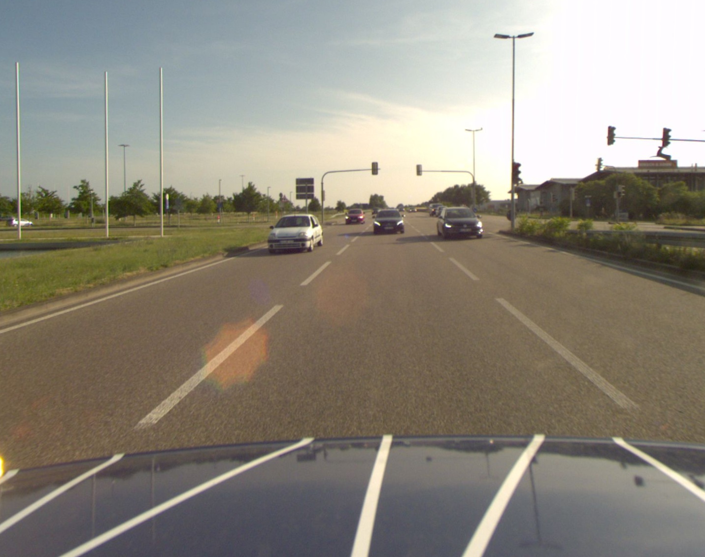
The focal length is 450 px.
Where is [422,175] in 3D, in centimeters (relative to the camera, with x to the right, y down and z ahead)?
(879, -1253, 5287)

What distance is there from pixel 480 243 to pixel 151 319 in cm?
1425

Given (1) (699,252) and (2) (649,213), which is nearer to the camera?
(1) (699,252)

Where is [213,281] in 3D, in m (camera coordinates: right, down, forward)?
(-3.35, 0.01, 11.45)

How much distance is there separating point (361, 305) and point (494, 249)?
9652mm

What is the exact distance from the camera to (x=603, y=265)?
1112 cm

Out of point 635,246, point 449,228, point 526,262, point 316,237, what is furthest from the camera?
point 449,228

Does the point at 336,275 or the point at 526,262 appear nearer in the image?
the point at 336,275

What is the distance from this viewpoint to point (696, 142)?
25.0 m

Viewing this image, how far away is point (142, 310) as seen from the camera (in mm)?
8400

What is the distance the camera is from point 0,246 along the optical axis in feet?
98.5

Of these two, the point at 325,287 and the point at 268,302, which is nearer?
the point at 268,302

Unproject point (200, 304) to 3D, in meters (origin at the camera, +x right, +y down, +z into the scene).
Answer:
(-2.73, 0.44, 8.65)

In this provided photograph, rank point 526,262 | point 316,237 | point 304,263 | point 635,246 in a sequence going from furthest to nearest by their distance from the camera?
1. point 316,237
2. point 304,263
3. point 526,262
4. point 635,246

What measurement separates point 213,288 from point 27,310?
3.34 meters

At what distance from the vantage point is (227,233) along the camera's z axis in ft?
112

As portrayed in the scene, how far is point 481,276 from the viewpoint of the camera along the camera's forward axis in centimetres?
1033

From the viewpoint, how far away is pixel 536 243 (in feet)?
56.6

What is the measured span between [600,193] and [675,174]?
16.7m

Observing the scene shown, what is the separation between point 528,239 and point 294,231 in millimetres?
9608

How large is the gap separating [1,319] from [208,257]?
818 centimetres

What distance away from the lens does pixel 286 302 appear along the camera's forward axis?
335 inches

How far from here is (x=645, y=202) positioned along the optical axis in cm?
5356
